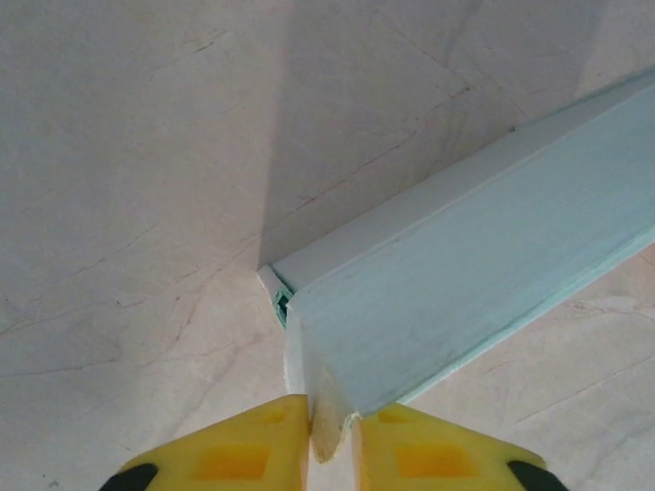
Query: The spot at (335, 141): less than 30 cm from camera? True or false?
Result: true
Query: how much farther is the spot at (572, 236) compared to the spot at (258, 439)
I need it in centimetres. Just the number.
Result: 2.0
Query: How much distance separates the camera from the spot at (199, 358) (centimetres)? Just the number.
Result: 20.1
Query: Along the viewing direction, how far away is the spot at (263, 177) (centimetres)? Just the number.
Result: 20.0
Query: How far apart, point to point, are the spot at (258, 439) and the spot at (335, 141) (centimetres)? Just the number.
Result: 15.8
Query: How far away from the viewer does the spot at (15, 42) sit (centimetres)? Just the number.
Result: 17.1
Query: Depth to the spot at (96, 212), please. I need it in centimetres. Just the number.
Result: 18.4
